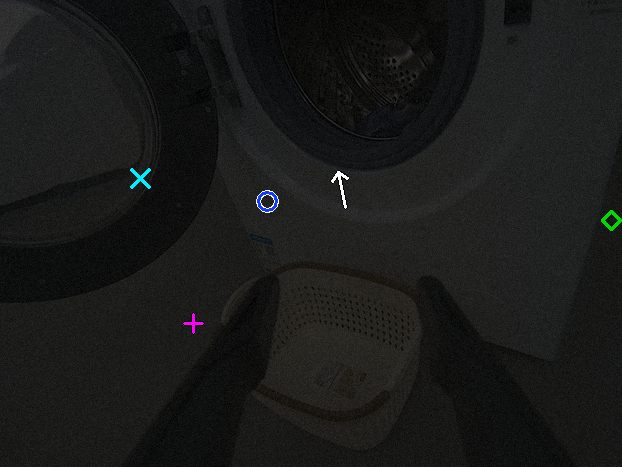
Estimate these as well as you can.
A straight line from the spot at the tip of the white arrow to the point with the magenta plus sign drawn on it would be 445 mm long.
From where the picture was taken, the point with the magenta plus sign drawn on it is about 721 mm away.
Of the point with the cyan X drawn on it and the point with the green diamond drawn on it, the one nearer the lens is the point with the cyan X drawn on it.
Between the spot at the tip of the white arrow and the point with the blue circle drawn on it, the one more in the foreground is the spot at the tip of the white arrow.
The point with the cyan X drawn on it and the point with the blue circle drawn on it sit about 203 mm from each other.
